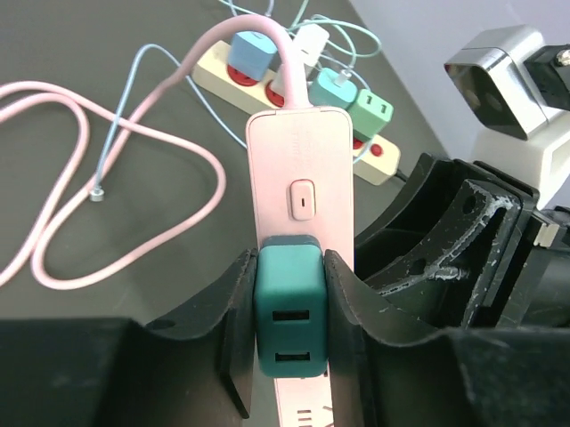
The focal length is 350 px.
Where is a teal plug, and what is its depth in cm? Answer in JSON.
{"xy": [289, 295], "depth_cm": 12.0}
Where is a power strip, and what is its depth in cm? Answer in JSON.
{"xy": [377, 166], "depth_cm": 39.3}
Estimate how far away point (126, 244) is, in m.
0.30
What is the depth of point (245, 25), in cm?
16.0
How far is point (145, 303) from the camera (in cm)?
28.9
